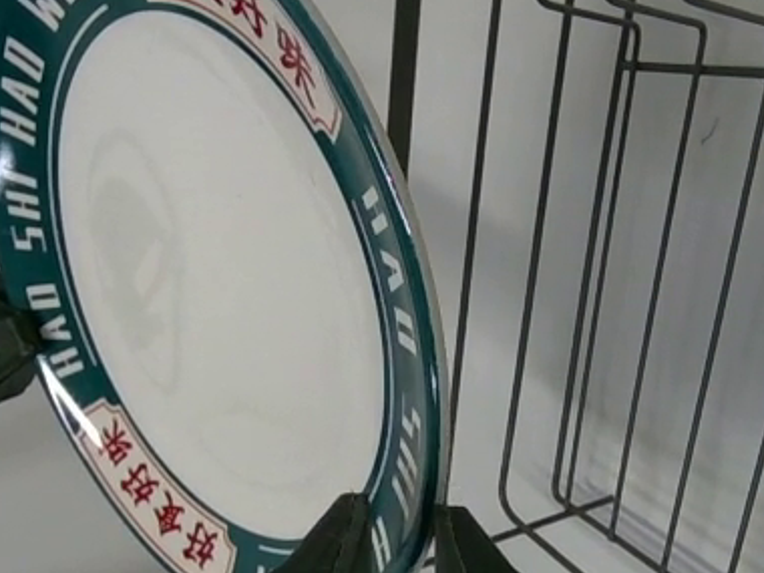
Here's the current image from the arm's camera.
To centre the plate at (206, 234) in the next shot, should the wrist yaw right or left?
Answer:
left
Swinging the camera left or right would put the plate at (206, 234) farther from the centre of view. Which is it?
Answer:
right
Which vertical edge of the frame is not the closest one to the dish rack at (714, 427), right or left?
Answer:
left
